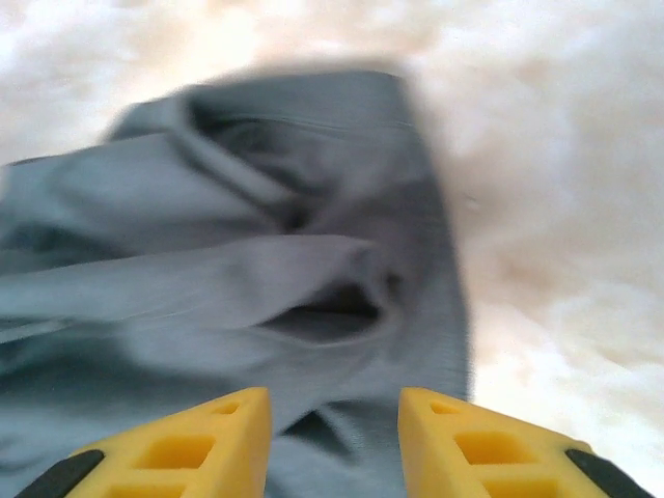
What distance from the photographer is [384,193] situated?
0.579ft

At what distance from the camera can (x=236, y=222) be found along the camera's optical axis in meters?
0.176

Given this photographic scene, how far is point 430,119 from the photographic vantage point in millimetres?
181

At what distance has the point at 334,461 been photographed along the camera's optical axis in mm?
165

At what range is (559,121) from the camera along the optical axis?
160mm

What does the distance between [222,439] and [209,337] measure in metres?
0.105

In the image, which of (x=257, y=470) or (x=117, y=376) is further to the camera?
(x=117, y=376)

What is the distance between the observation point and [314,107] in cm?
19.0

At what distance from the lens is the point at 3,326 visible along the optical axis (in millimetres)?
180

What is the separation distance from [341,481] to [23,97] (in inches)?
13.69

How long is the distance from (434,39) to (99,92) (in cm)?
22.1

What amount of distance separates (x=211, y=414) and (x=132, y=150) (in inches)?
5.54

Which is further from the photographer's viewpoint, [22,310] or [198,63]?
[198,63]

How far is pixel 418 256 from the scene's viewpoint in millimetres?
172

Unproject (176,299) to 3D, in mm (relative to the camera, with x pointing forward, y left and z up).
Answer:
(159, 60, -18)

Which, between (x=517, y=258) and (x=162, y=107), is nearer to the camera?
(x=517, y=258)

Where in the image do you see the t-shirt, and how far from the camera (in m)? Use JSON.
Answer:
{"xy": [208, 206], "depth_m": 0.174}

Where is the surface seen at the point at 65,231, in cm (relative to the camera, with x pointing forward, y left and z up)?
(18.4, 12.1, 1.0)
